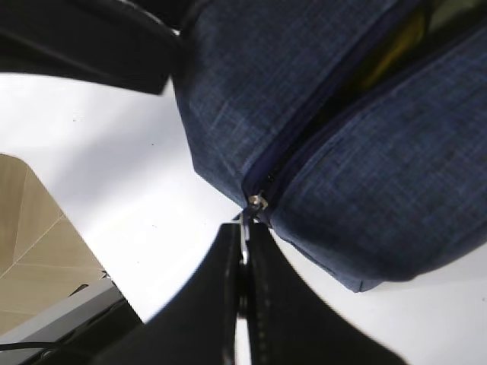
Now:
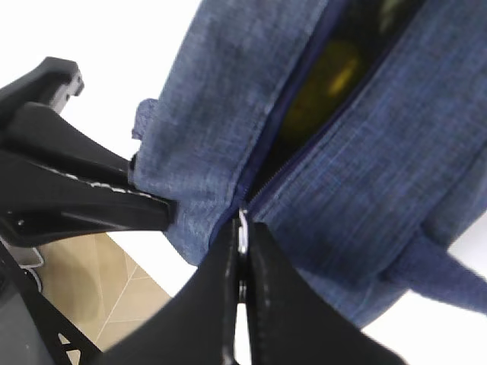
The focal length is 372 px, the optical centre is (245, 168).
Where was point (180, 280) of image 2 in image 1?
[135, 239]
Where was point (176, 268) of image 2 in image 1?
[135, 223]
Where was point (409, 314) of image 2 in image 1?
[385, 326]
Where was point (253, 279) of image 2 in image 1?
on the gripper
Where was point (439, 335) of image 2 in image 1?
[411, 354]
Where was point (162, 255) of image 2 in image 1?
[120, 206]
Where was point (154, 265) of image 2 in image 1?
[107, 214]
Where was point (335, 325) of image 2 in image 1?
on the gripper
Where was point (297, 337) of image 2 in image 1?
on the gripper
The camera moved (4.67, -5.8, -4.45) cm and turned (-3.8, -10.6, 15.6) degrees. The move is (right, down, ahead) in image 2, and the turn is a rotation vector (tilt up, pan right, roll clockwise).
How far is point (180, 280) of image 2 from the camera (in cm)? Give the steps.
In image 1: (135, 239)
Lens distortion: small
With the camera's turn undone = (135, 239) rotated by (3.8, 10.6, -15.6) degrees = (225, 229)
Disparity in y = 229 - 280 = -51 px
Pixels from centre = 229 - 168 = 61 px
Depth = (focal length * move down - pixels from centre * move ahead) / disparity = (372 * (-5.8) - 61 * (-4.45)) / (-51) = (-2157.6 - (-271.45)) / (-51) = -1886.15 / (-51) = 37.0 cm
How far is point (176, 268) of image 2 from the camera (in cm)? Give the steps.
In image 1: (135, 223)
Lens distortion: small
With the camera's turn undone = (135, 223) rotated by (3.8, 10.6, -15.6) degrees = (221, 214)
Disparity in y = 214 - 268 = -54 px
Pixels from centre = 214 - 168 = 46 px
Depth = (focal length * move down - pixels from centre * move ahead) / disparity = (372 * (-5.8) - 46 * (-4.45)) / (-54) = (-2157.6 - (-204.7)) / (-54) = -1952.9 / (-54) = 36.2 cm
